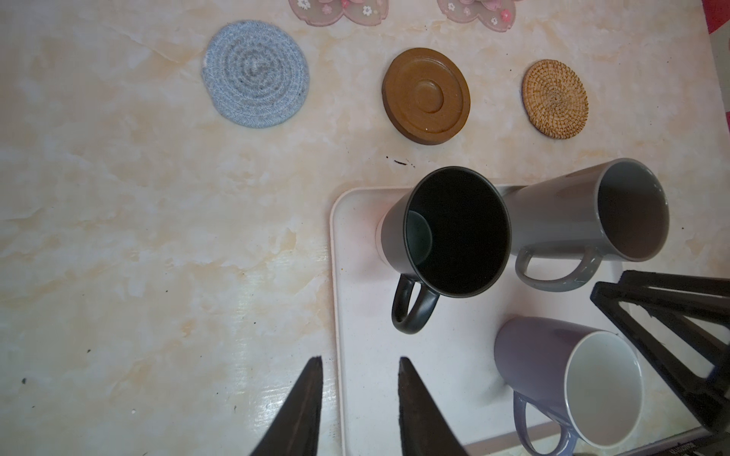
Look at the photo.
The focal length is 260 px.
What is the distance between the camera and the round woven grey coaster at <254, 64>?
From the viewpoint of this photo, the round woven grey coaster at <254, 64> is 26.5 cm away.
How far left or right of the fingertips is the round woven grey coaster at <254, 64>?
To line the gripper up with the round woven grey coaster at <254, 64>, it needs to move 10.5 cm to the left.
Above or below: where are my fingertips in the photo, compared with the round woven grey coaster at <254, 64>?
In the photo, the fingertips are below the round woven grey coaster at <254, 64>.
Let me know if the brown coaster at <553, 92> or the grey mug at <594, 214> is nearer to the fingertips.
Of the brown coaster at <553, 92> and the grey mug at <594, 214>, the fingers are closer to the grey mug.
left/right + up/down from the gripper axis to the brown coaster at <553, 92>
The in-plane displacement from the gripper axis to the brown coaster at <553, 92> amounts to 27.2 cm to the right and 8.1 cm up.
